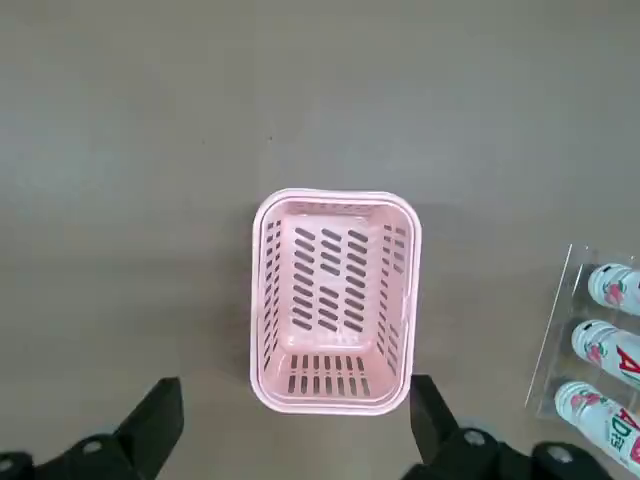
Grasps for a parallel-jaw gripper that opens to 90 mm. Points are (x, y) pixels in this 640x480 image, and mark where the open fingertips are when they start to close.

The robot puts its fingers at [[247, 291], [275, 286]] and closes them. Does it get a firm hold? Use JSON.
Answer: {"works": true}

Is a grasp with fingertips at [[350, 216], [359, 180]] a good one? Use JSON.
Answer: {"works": true}

